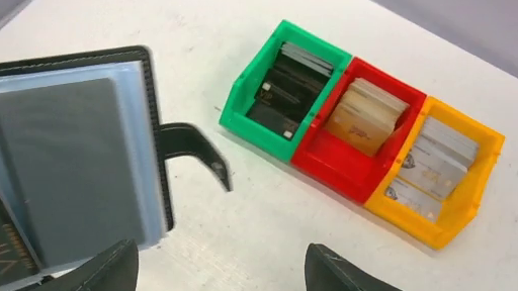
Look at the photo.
**Question:** Looking at this photo's reflection in a mirror, which side of the picture is the grey credit card at [60, 134] on, left or right?
**Answer:** right

**Question:** Someone sees this photo directly on a screen. Which half, right or left, should they look at to find the grey credit card at [60, 134]?
**Answer:** left

